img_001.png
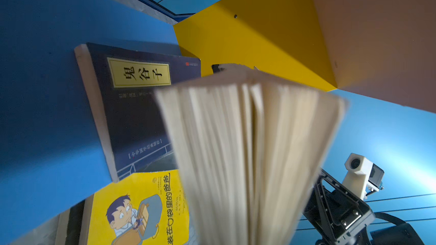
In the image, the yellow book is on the left.
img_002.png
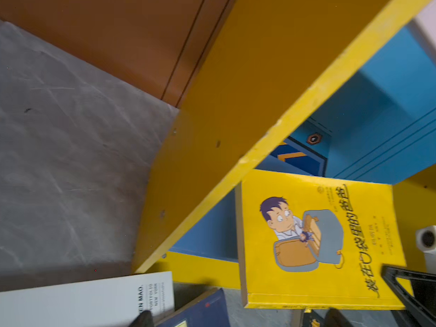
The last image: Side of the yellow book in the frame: right.
